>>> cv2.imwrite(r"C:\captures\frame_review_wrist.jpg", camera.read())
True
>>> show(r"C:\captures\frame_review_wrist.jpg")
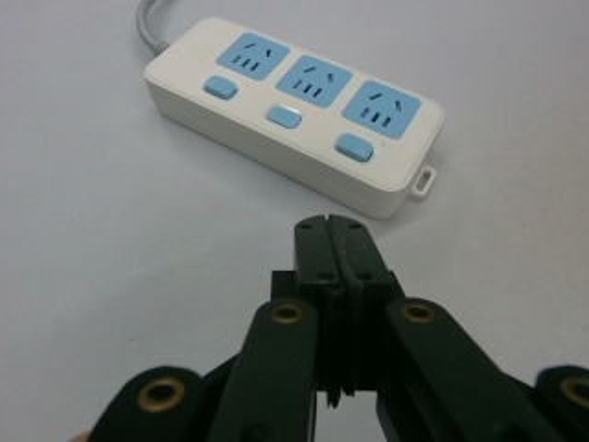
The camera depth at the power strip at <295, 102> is twenty-two centimetres.
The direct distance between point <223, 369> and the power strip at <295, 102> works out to eighteen centimetres.
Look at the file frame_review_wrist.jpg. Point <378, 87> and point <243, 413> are twenty-one centimetres apart.
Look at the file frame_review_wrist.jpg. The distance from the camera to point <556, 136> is twenty-five centimetres.
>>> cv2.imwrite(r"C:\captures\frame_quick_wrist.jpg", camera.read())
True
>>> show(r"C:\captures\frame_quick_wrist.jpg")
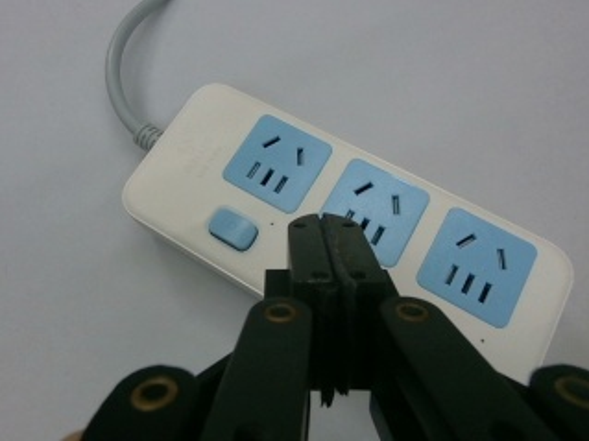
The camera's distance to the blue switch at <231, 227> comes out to fifteen centimetres.
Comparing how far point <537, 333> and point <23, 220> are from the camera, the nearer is point <537, 333>.
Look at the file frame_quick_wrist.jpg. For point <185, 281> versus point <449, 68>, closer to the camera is point <185, 281>.
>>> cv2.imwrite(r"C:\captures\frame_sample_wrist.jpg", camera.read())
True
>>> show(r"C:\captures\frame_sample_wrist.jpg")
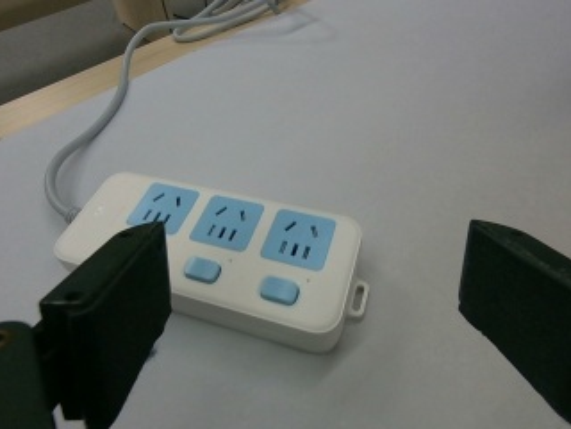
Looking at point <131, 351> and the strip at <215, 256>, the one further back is the strip at <215, 256>.
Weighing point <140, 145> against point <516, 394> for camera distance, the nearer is point <516, 394>.
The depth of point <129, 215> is twenty-three centimetres.
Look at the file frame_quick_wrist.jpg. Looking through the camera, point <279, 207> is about sixteen centimetres away.
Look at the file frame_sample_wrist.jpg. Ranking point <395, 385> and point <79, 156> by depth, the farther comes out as point <79, 156>.
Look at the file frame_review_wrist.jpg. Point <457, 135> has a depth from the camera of twenty-five centimetres.
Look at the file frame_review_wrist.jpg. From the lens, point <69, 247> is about twenty-one centimetres away.
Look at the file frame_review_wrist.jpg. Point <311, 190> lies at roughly twenty-three centimetres from the camera.
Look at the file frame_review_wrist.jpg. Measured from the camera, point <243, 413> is five centimetres away.
